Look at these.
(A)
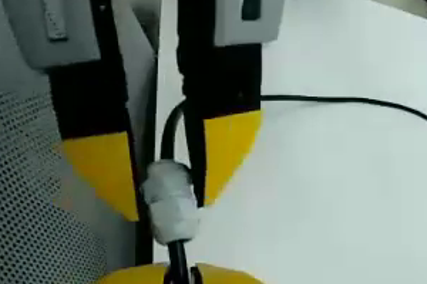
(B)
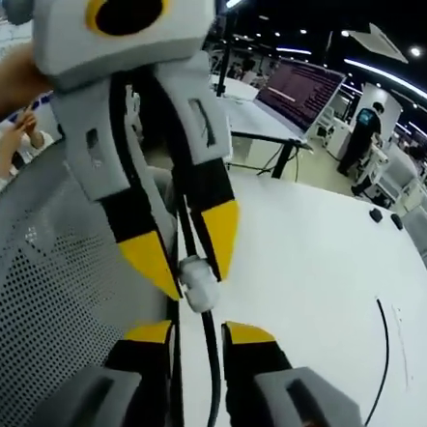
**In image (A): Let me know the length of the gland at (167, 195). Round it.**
Tip to tip, the gland at (167, 195) measures about 3 centimeters.

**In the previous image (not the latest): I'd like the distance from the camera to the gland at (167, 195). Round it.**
Measured from the camera, the gland at (167, 195) is 10 centimeters away.

